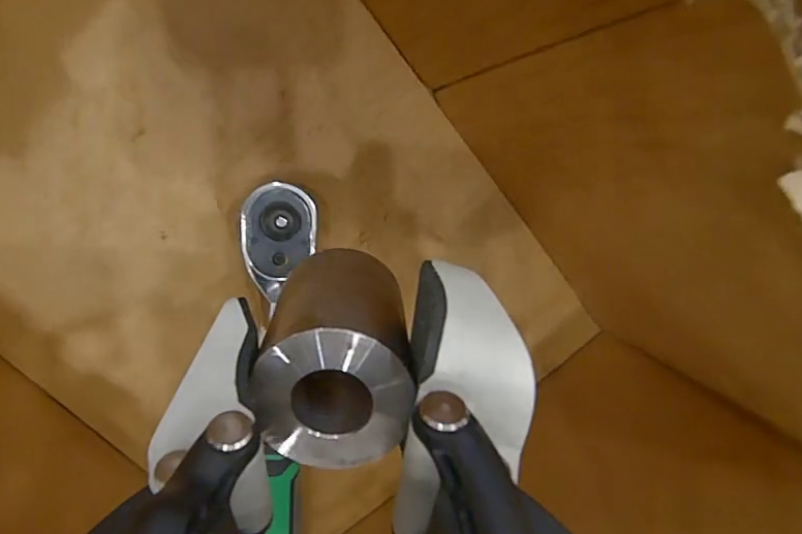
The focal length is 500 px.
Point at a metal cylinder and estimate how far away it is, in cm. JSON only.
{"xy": [331, 377], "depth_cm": 10.6}
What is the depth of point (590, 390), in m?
0.23
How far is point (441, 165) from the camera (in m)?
0.22
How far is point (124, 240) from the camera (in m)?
0.22
